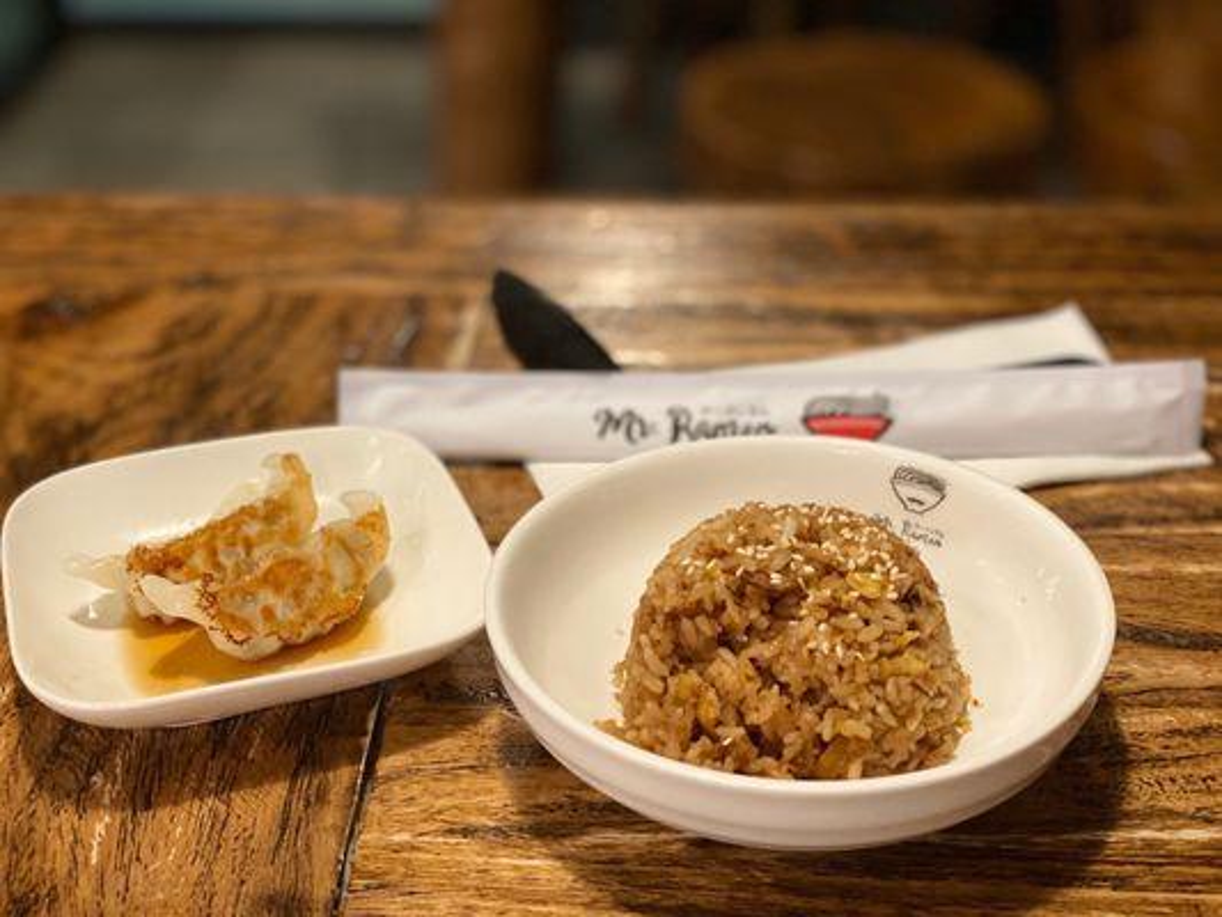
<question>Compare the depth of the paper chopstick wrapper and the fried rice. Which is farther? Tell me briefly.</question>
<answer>It would be the paper chopstick wrapper.</answer>
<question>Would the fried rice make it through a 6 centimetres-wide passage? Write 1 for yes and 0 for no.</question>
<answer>0</answer>
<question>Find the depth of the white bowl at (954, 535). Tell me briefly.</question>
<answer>56.5 centimetres, roughly.</answer>
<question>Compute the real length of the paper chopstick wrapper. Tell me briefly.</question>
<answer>close to 26.0 centimetres</answer>
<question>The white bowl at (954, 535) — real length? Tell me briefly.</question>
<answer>Roughly 15.6 centimetres at its longest.</answer>
